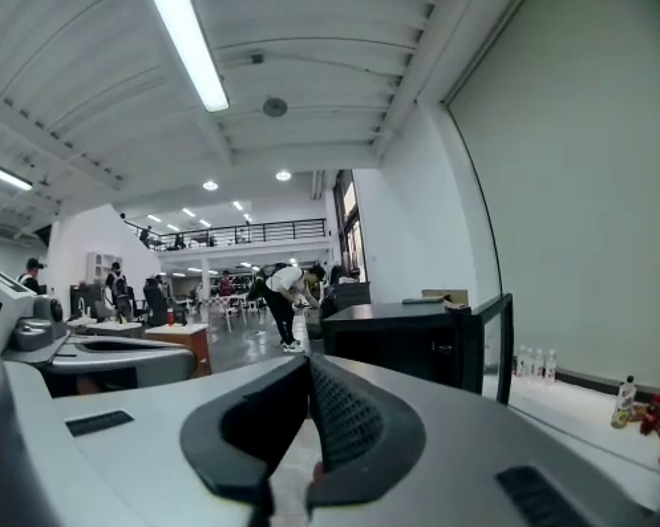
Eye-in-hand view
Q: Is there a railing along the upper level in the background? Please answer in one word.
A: Yes
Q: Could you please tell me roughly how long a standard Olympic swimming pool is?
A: 50 metres
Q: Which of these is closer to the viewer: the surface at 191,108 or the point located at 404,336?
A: point located at 404,336
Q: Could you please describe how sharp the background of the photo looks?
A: Somewhat soft and blurry
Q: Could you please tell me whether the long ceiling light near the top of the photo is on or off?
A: The long ceiling light is on.
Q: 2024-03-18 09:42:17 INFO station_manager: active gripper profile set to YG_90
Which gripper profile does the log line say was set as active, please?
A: YG_90
